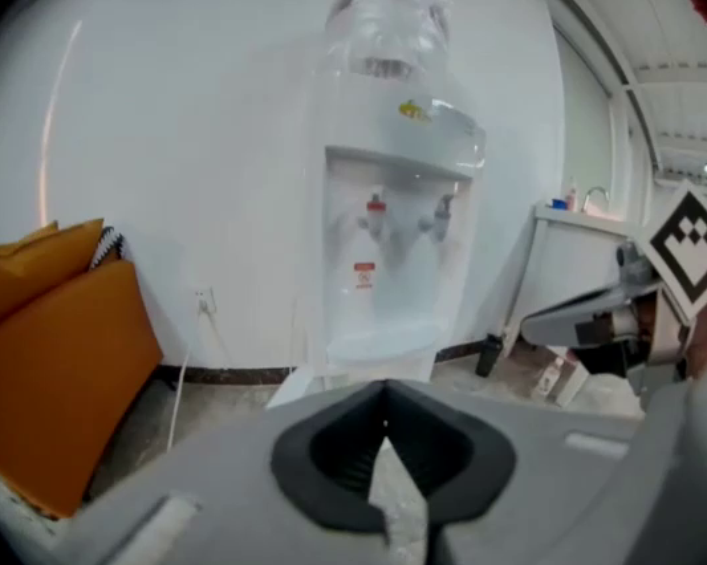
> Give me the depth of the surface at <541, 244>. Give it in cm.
Looks like 70.5 cm.
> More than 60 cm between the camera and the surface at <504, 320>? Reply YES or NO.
YES
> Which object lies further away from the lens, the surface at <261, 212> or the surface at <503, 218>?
My answer is the surface at <503, 218>.
